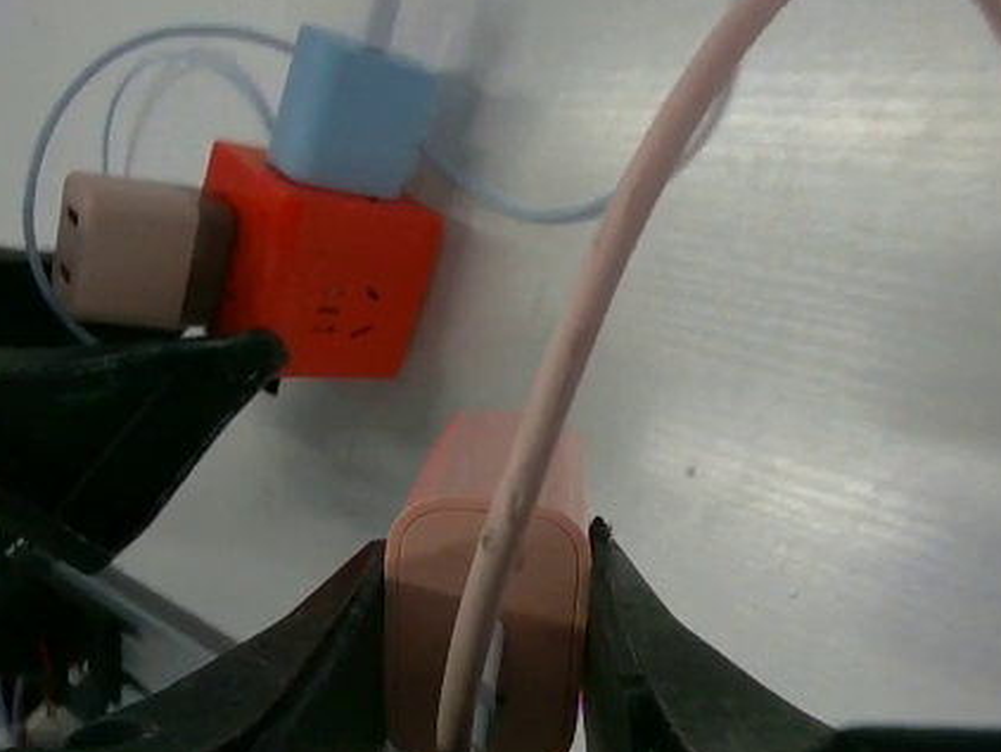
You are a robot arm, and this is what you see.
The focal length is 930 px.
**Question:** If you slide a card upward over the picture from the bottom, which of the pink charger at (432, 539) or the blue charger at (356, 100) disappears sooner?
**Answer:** the pink charger

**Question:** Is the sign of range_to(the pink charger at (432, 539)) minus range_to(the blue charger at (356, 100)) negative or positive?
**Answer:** negative

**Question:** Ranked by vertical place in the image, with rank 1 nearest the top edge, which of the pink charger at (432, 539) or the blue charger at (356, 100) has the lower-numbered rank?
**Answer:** the blue charger

